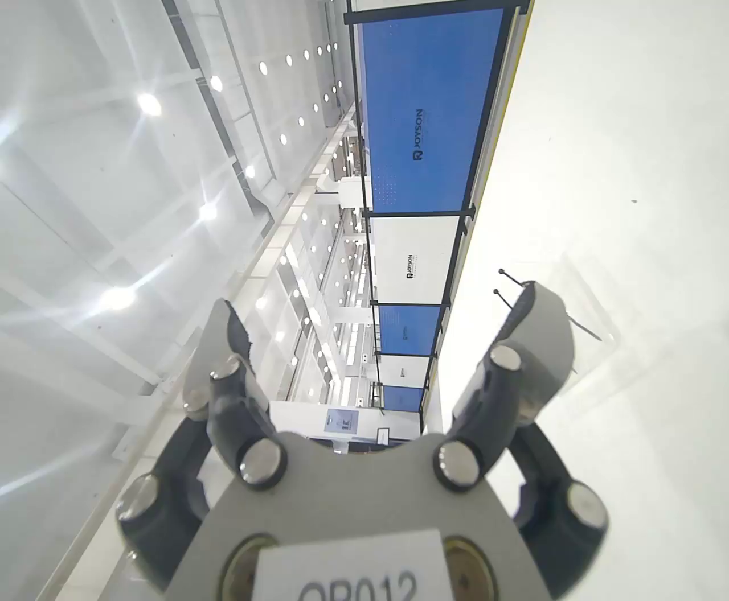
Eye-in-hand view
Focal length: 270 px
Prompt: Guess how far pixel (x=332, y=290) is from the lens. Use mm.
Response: 5884

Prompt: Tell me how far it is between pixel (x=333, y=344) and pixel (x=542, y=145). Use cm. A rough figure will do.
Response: 597

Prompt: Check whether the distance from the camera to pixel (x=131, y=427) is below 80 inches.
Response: no

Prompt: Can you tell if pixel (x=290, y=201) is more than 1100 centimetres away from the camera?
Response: no

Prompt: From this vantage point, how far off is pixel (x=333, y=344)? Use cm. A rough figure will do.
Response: 596

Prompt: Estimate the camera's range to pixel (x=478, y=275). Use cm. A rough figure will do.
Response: 49

